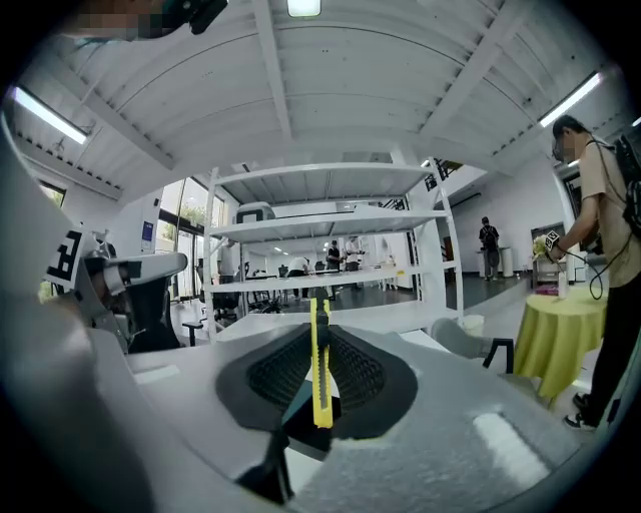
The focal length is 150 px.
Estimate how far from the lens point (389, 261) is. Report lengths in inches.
Roughly 151.7 in.
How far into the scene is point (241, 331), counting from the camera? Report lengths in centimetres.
Roughly 97.4 cm.
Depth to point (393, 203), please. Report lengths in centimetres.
Roughly 555.5 cm.
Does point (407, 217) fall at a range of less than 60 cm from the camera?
No.
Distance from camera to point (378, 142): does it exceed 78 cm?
Yes.
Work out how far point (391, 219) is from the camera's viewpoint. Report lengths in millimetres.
Roughly 1062 mm.
